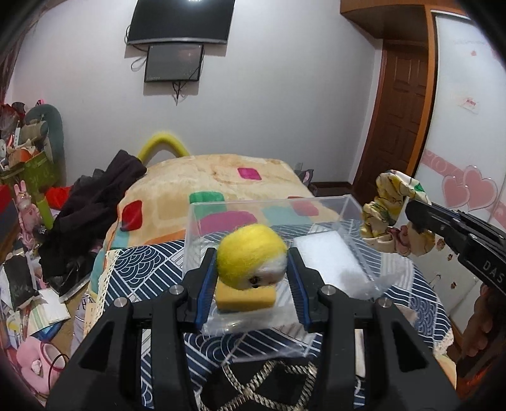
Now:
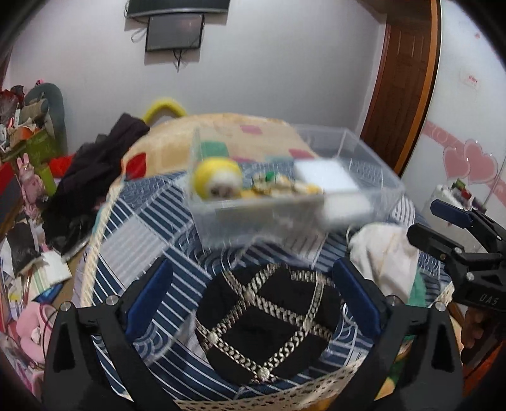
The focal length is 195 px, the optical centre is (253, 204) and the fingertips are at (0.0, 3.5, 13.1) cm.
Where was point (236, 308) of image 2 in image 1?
[236, 399]
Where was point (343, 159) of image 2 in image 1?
[344, 223]
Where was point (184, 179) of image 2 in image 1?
[181, 253]
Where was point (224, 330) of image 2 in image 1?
out of view
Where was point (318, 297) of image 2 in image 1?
[309, 388]
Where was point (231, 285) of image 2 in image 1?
[230, 382]
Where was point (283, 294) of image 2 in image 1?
[278, 389]
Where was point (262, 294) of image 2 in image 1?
[259, 391]
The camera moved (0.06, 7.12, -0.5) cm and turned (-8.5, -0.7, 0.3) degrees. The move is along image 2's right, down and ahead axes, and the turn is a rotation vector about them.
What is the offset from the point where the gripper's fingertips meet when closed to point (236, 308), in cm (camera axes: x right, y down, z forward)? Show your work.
In image 1: (236, 399)
Lens distortion: too large to triangulate
Depth by eye ≈ 13.0 cm
Right of the camera ≈ -1.3 cm
Down from the camera ≈ 7.8 cm
From the fingertips = (right, down, depth) − fingertips = (-1.3, 7.8, 13.0) − (0.0, 3.5, 13.1) = (-1.3, 4.3, -0.1) cm
Would the fingertips close on that exact spot? no
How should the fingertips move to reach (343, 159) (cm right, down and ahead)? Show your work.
In image 1: (344, 223)
Lens distortion: too large to triangulate
Depth by eye ≈ 31.4 cm
Right of the camera ≈ 16.0 cm
Down from the camera ≈ -8.0 cm
From the fingertips = (right, down, depth) − fingertips = (16.0, -8.0, 31.4) − (0.0, 3.5, 13.1) = (16.0, -11.5, 18.3) cm
Would the fingertips close on that exact spot? no
